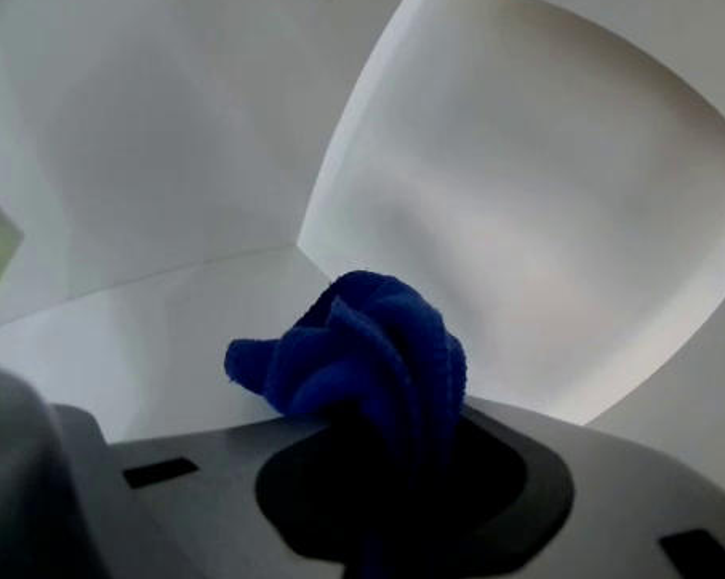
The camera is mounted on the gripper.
(1) I'd like to know the distance between the surface at [528, 67] and the crumpled blue cloth at [364, 355].
Solution: ~16.7 centimeters.
(2) Give me the depth of the surface at [400, 157].
Solution: ~14.1 centimeters.
(3) Report the depth value at the crumpled blue cloth at [364, 355].
Solution: ~8.8 centimeters.
(4) Is the surface at [269, 197] set back farther from the camera than the surface at [612, 163]? True or false?
Solution: True.
